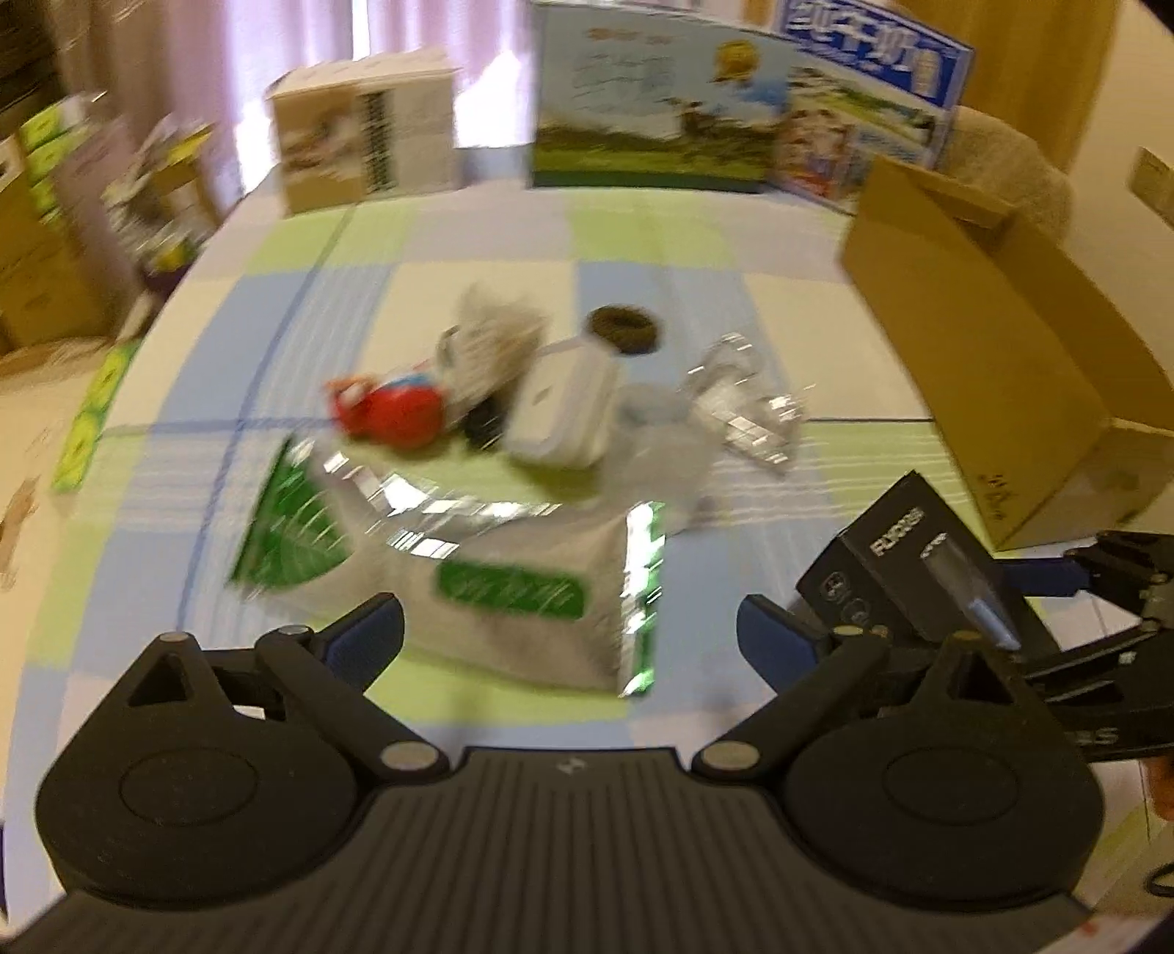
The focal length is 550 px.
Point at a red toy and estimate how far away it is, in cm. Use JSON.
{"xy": [401, 415], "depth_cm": 27.3}
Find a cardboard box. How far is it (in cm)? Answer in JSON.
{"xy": [365, 127], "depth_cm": 41.1}
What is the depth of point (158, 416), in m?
0.296
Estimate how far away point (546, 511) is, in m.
0.238
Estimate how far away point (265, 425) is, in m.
0.300
